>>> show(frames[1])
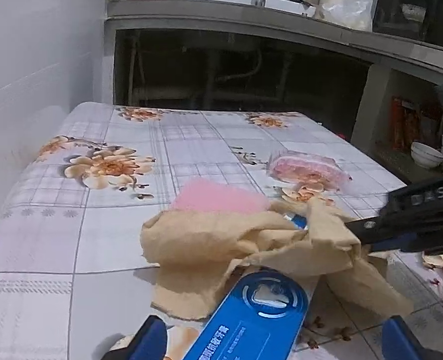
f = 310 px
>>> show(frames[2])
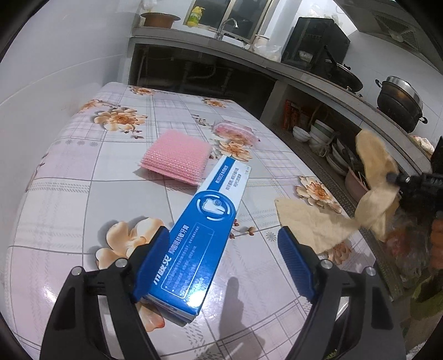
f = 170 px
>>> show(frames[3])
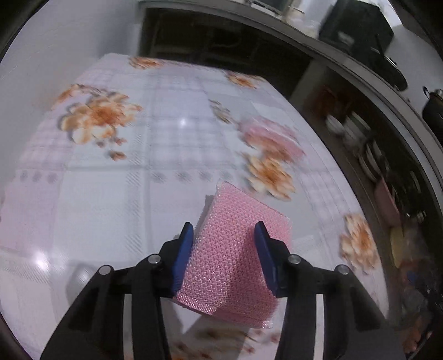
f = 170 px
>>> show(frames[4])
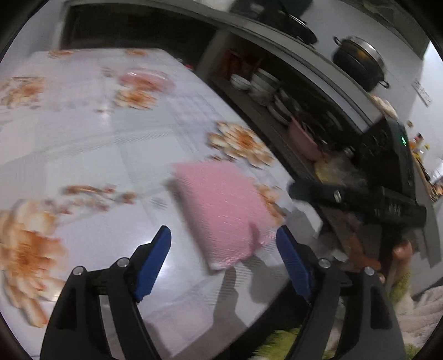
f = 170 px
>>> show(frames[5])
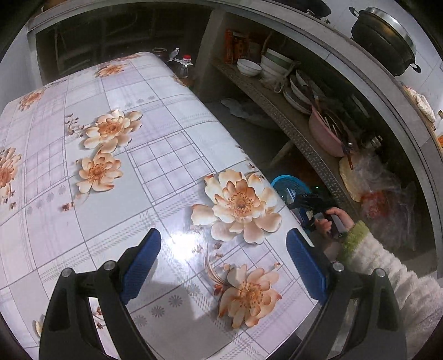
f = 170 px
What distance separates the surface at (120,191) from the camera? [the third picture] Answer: Roughly 13.9 cm.
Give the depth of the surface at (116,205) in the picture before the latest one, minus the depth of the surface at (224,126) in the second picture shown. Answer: -23.8 cm.
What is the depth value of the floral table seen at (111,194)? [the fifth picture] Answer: Roughly 18.1 cm.
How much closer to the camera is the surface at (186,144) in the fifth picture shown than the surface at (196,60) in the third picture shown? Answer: 73.8 cm.
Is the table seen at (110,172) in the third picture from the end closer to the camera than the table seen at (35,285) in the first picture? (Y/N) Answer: Y.
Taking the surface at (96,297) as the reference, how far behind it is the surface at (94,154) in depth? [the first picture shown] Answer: Roughly 21.6 cm.
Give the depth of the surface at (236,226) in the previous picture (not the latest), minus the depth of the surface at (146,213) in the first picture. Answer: -15.0 cm.
